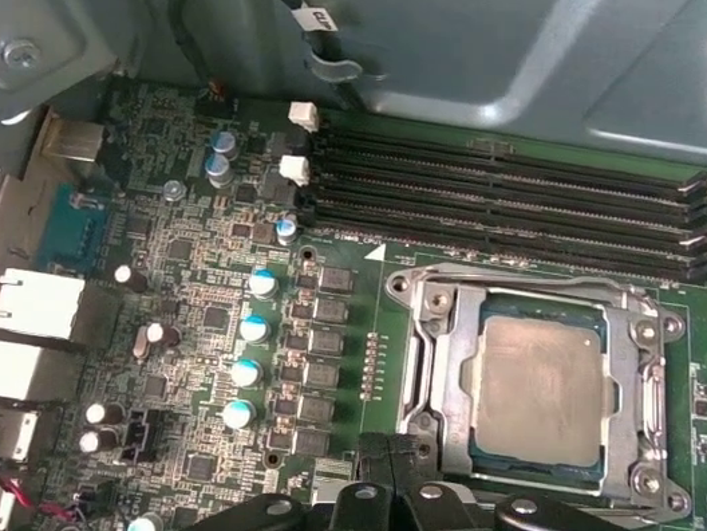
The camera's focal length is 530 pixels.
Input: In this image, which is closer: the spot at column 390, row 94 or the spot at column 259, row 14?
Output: the spot at column 259, row 14
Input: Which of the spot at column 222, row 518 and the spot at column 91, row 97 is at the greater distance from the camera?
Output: the spot at column 91, row 97
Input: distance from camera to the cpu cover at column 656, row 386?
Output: about 16.9 centimetres
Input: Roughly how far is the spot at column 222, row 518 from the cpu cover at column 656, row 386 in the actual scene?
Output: about 14.0 centimetres
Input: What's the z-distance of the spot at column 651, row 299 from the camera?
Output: about 17.9 centimetres
